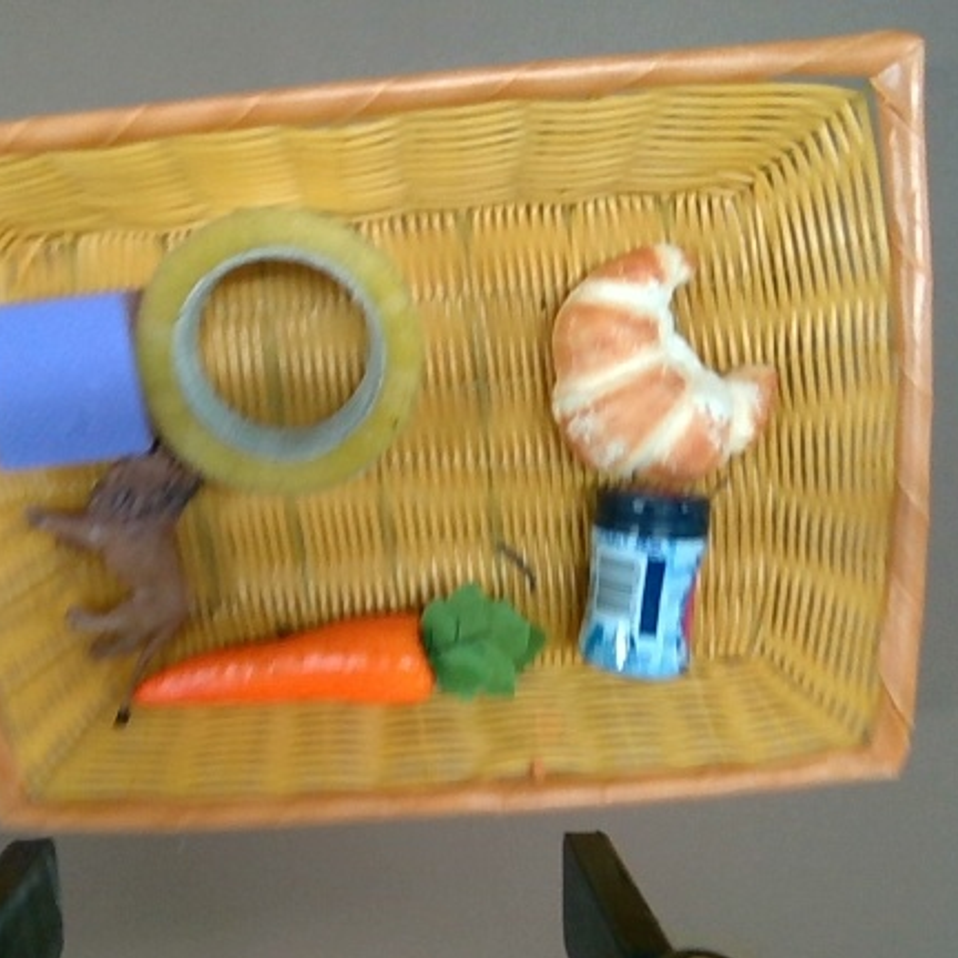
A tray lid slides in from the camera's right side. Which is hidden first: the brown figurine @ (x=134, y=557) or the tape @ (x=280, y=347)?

The tape.

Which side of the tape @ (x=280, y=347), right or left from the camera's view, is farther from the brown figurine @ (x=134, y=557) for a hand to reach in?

Right.

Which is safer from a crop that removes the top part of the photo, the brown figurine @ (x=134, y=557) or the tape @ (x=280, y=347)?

The brown figurine.

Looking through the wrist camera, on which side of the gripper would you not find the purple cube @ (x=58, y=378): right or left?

Right.

